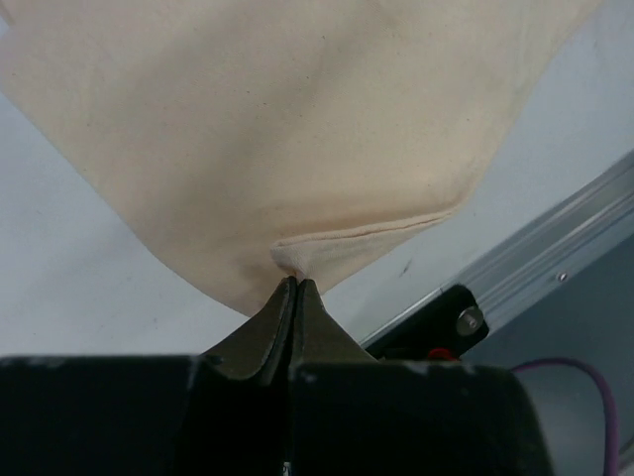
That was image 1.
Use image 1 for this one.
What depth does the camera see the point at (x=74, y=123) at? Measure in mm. 224
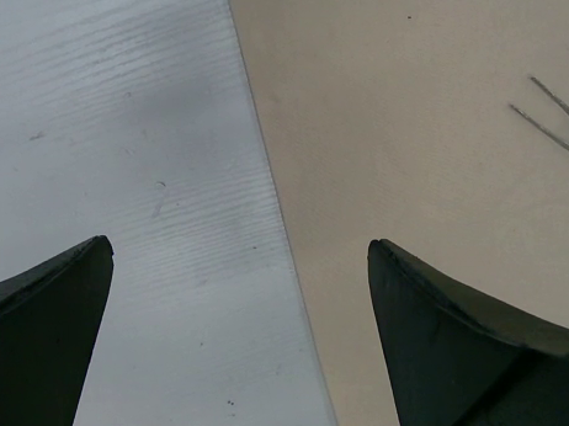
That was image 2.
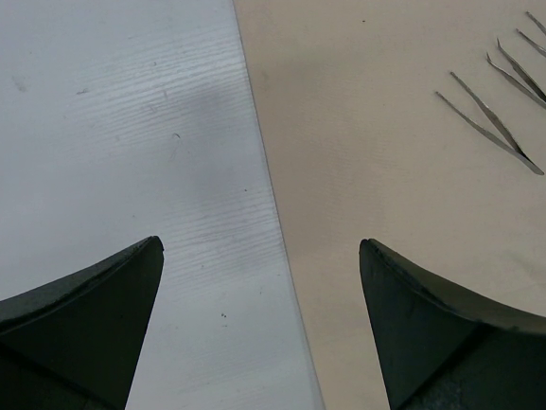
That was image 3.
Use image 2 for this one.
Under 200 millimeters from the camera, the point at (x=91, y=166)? no
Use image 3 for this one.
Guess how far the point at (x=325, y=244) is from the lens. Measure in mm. 330
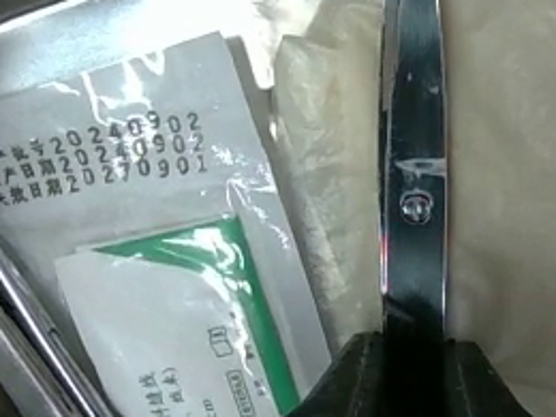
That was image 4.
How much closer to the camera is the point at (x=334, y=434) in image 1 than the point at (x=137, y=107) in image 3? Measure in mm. 248
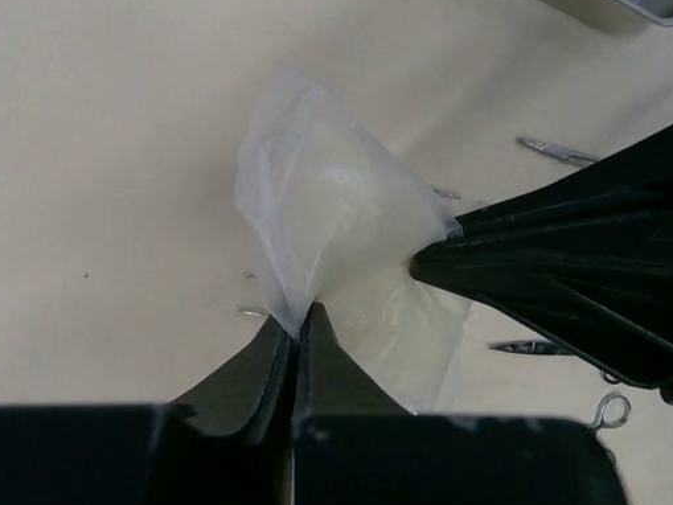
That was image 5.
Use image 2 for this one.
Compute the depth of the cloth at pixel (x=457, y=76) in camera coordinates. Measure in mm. 290
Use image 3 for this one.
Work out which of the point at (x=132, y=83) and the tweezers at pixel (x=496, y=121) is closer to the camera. point at (x=132, y=83)
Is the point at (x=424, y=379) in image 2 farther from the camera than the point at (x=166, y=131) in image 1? no
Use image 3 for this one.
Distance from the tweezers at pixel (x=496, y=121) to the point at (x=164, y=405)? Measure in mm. 400
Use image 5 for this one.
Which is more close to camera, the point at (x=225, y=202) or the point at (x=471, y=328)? point at (x=225, y=202)
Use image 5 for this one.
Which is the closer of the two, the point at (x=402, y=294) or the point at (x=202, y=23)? point at (x=402, y=294)
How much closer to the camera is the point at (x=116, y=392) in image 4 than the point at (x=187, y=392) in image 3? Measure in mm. 199
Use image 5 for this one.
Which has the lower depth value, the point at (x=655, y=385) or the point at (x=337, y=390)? point at (x=337, y=390)
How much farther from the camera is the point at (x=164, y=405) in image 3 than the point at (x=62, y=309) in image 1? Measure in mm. 83
